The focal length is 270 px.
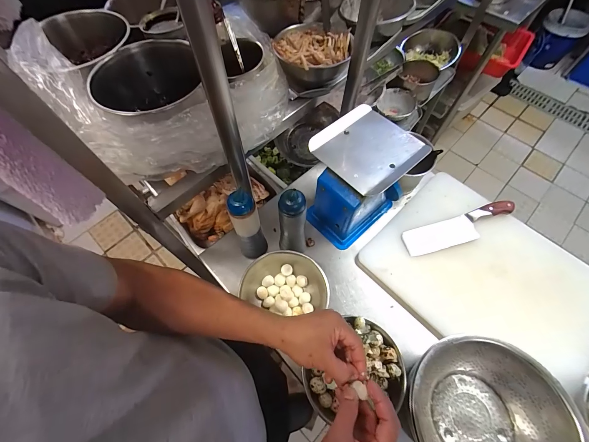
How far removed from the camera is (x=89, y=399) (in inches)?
7.69

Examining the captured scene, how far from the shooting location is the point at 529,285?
1.912 ft

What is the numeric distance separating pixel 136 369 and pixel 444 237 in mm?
625

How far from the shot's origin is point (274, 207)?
70.2cm

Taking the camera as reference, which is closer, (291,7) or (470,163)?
(291,7)

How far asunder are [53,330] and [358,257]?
53.4 centimetres

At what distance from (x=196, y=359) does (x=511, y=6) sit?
1.609 m

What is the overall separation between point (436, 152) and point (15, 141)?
2.312 ft

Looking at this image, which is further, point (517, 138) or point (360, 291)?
point (517, 138)

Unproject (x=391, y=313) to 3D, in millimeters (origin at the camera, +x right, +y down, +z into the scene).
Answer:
(205, 194, 567)

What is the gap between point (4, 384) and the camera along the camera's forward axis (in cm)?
15.9

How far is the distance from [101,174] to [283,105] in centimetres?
32.9

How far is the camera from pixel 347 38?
0.554 meters

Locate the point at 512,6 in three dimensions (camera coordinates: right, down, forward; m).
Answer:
(0.869, -0.857, 1.078)

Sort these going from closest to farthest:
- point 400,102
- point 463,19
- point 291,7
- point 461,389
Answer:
point 461,389 < point 291,7 < point 400,102 < point 463,19

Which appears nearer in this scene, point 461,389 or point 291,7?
point 461,389

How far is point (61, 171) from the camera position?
0.925 ft

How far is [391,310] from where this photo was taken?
569 mm

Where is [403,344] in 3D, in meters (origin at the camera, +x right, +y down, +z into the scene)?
(0.216, 0.245, 0.536)

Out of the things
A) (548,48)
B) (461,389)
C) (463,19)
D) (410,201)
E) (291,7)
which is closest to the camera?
(461,389)

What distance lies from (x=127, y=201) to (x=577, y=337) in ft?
2.829

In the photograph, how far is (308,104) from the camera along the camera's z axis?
58.7cm

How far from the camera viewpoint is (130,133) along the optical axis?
0.384 meters
